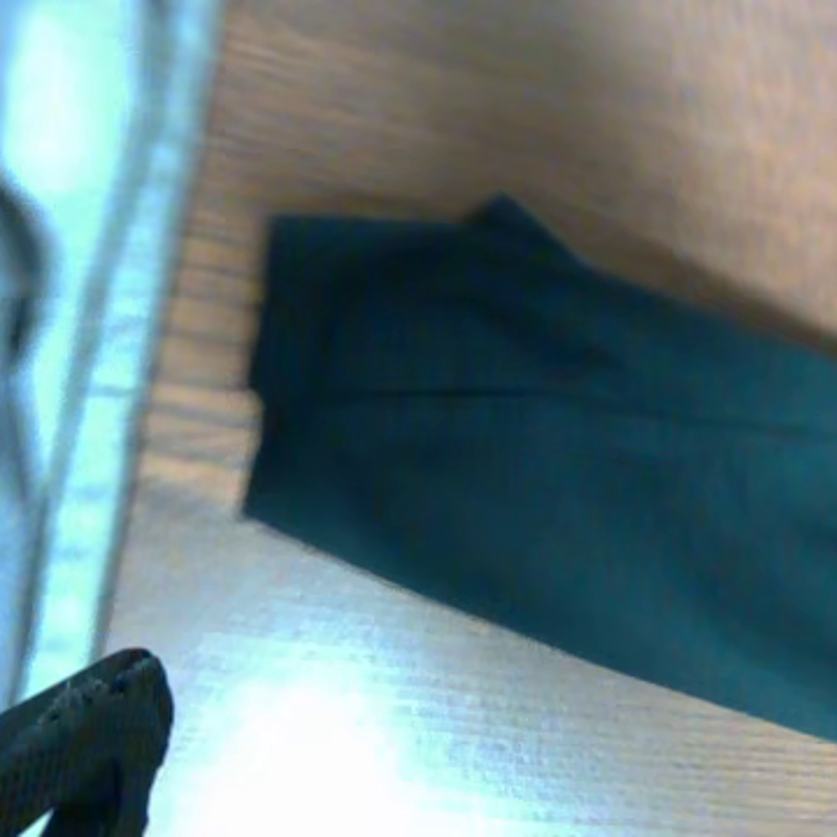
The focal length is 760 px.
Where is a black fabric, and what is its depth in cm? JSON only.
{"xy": [717, 510], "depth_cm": 23.1}
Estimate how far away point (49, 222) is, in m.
0.193
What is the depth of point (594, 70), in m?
0.234
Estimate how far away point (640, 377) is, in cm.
22.4
